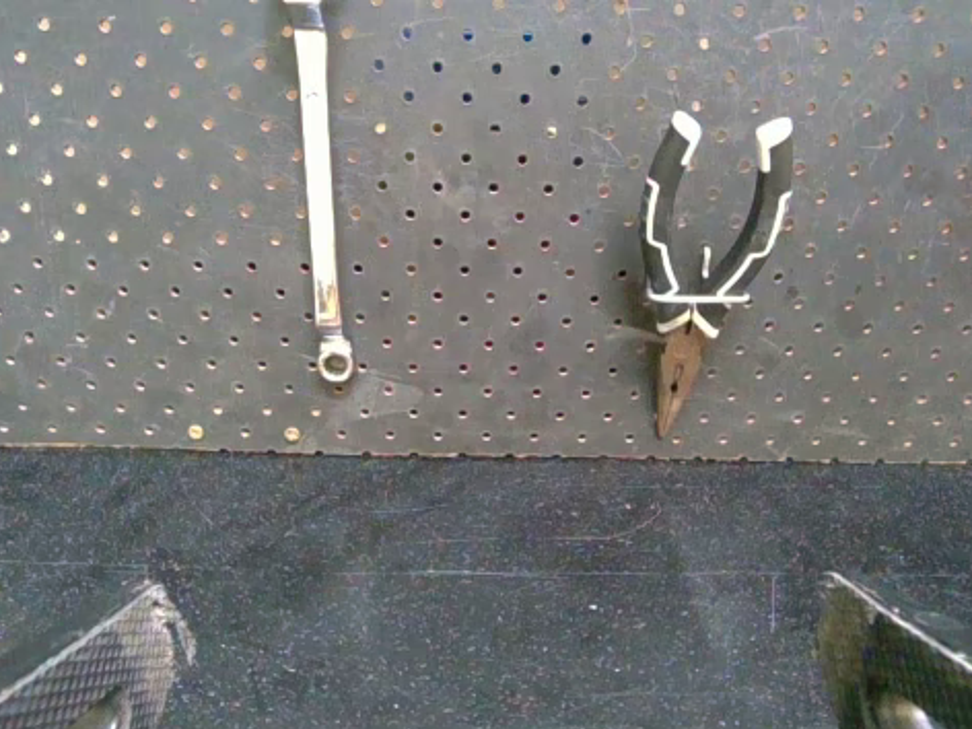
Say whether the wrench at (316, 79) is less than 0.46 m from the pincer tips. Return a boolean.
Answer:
true
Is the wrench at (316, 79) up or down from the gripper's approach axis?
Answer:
up
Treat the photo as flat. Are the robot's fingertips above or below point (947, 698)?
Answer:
above
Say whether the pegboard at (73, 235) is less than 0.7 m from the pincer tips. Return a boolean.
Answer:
true
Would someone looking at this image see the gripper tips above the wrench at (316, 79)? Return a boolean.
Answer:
false
